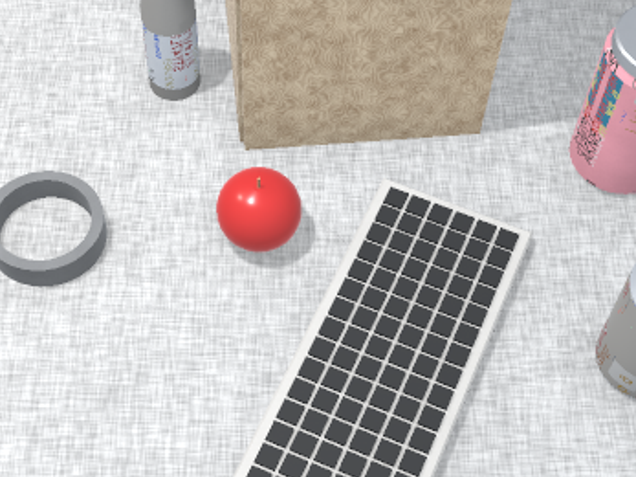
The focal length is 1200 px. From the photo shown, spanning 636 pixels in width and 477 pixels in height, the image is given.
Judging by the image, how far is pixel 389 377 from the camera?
885 mm

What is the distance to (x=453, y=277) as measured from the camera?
3.067ft

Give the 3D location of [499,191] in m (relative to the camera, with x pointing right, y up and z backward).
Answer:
(0.151, 0.039, -1.003)

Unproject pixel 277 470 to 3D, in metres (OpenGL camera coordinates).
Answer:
(-0.029, -0.164, -0.845)

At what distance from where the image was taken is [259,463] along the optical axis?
0.844m

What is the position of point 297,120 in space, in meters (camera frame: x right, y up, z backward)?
(-0.017, 0.097, -0.991)

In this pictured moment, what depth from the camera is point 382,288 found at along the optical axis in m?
0.929

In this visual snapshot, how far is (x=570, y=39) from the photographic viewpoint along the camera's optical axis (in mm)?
1099

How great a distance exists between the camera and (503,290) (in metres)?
0.933

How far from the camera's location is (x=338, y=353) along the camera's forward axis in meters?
0.895

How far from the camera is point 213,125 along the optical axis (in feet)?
3.378

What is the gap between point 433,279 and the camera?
933 millimetres
